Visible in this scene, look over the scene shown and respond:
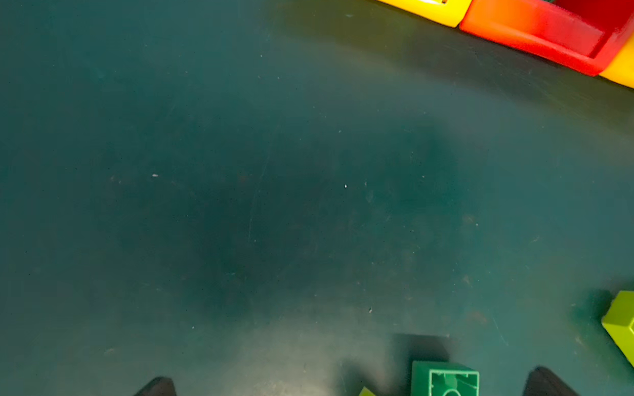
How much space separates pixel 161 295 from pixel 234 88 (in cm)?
10.7

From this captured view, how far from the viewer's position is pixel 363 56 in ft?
0.710

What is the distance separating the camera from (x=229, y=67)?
7.72 inches

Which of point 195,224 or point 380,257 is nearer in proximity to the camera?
point 195,224

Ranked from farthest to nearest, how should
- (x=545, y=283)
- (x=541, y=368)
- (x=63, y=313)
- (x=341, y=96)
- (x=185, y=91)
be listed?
(x=545, y=283) > (x=341, y=96) > (x=185, y=91) > (x=63, y=313) > (x=541, y=368)

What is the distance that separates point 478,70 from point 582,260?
6.01 inches

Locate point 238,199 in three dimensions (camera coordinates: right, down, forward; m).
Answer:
(-0.041, 0.000, 0.190)

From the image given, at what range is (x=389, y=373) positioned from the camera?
200mm

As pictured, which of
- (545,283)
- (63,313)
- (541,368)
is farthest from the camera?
(545,283)

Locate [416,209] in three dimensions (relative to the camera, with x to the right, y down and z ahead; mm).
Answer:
(63, 6, 214)

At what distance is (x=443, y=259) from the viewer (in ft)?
0.706

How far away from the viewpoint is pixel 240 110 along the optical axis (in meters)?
0.195

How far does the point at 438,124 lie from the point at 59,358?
23.1cm

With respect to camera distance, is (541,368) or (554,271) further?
(554,271)

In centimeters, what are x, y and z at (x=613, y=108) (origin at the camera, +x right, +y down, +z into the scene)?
(25.5, -7.2, 26.8)

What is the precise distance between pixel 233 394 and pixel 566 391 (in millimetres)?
149

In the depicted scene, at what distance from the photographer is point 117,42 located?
0.604ft

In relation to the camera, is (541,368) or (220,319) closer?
(541,368)

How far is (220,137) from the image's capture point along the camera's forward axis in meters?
0.191

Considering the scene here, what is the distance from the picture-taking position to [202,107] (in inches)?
7.50

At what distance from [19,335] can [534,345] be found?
282 millimetres

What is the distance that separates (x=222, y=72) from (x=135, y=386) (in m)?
0.151

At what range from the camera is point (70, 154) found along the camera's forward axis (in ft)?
0.572
